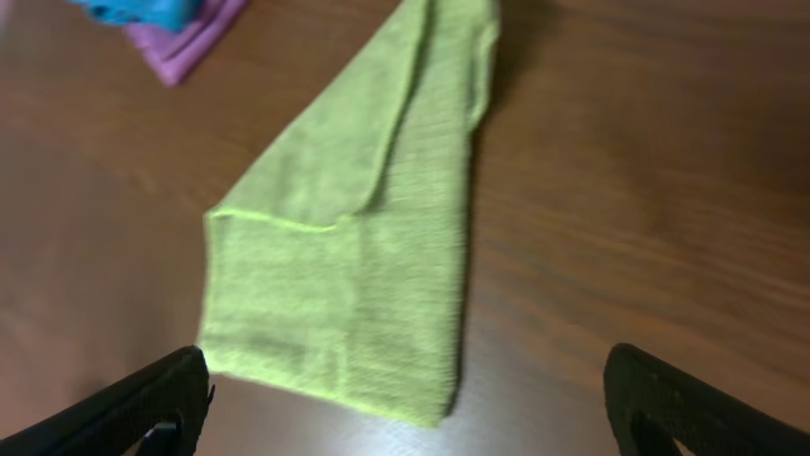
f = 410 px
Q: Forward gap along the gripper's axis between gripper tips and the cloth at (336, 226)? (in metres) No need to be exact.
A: 0.19
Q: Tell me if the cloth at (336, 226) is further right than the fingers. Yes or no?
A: No
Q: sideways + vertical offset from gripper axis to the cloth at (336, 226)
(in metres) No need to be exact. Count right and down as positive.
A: (-0.05, 0.05)
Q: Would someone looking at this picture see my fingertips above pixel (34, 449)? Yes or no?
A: Yes
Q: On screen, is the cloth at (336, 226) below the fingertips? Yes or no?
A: No
